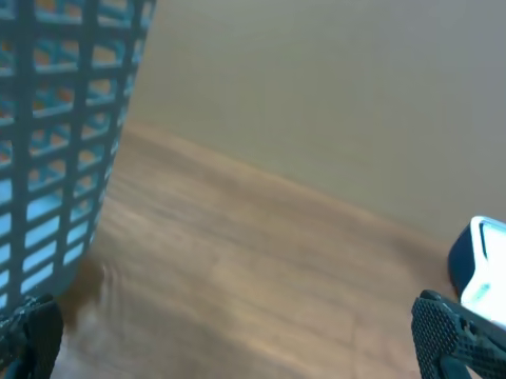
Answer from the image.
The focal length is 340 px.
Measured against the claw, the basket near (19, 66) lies left.
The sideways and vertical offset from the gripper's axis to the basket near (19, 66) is 9.3 cm to the left and 5.6 cm up.
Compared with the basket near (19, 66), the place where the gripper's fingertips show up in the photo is lower.
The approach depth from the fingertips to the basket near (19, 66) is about 8.2 cm.
